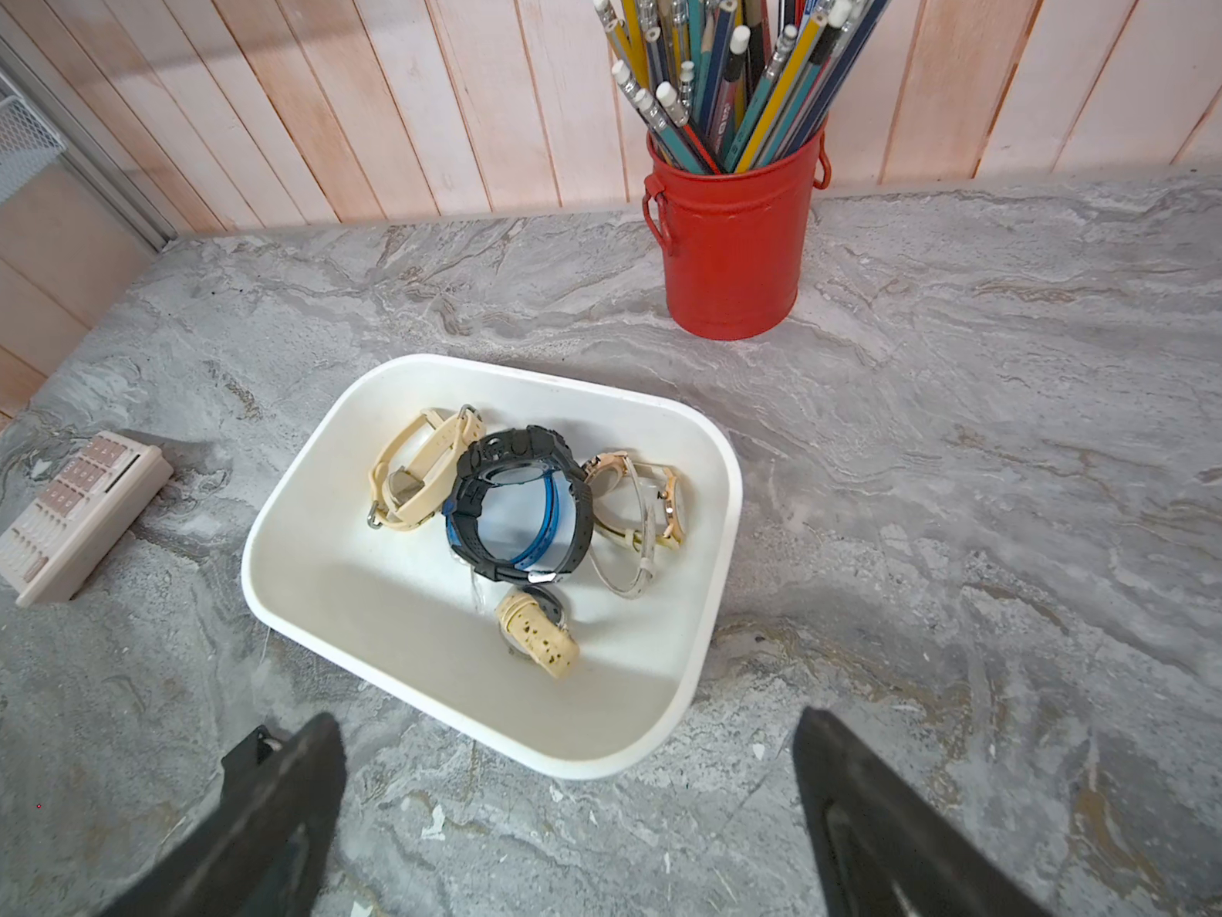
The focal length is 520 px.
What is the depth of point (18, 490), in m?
0.481
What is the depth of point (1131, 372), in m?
0.285
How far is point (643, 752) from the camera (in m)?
0.190
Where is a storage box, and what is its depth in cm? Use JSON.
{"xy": [427, 624], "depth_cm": 30.4}
